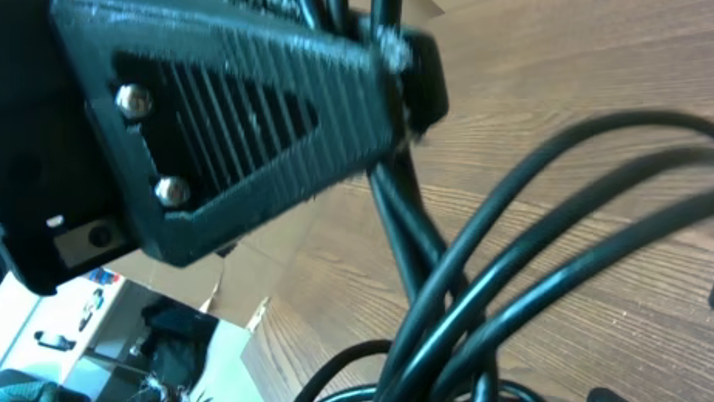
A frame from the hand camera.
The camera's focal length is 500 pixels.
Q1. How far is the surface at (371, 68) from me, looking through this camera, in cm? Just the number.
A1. 7.4

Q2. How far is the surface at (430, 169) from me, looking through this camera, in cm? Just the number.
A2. 76.2

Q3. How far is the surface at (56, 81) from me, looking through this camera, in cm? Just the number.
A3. 11.0

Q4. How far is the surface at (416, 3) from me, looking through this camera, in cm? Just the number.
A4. 106.8

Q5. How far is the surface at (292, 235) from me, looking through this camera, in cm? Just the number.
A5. 100.8

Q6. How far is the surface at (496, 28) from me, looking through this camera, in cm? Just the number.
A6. 82.1

